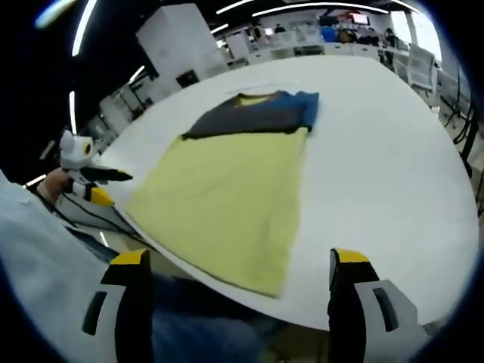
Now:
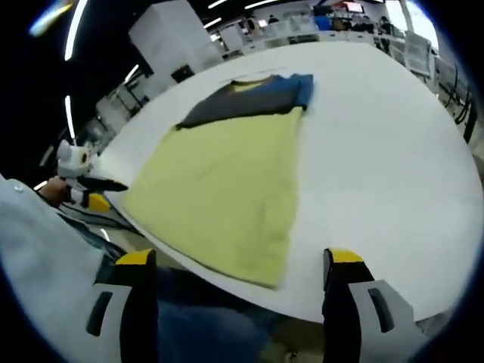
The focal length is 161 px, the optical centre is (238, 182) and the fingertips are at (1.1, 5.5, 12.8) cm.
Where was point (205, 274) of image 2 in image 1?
[211, 283]
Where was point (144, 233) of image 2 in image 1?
[149, 241]
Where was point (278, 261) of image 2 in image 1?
[281, 273]
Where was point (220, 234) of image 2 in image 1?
[226, 246]
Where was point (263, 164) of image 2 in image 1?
[268, 182]
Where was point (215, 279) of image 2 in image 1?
[221, 288]
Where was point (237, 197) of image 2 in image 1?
[242, 211]
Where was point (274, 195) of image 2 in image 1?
[278, 212]
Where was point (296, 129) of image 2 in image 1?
[301, 149]
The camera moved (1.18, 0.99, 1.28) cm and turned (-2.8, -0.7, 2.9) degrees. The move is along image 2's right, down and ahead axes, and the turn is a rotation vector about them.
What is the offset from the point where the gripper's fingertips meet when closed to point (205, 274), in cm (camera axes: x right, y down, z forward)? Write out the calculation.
In image 1: (211, 283)
Lens distortion: too large to triangulate
Depth by eye ≈ 14.2 cm
Right of the camera ≈ -3.4 cm
Down from the camera ≈ 9.5 cm
Offset = (right, down, depth) - fingertips = (-3.4, 9.5, 14.2) - (1.1, 5.5, 12.8) = (-4.5, 4.0, 1.4) cm
Would closing now pinch that exact spot? no
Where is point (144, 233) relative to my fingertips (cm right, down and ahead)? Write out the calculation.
In image 1: (149, 241)
Lens distortion: too large to triangulate
Depth by eye ≈ 21.8 cm
Right of the camera ≈ -15.3 cm
Down from the camera ≈ 8.3 cm
Offset = (right, down, depth) - fingertips = (-15.3, 8.3, 21.8) - (1.1, 5.5, 12.8) = (-16.4, 2.8, 9.0) cm
Would closing now pinch that exact spot? no
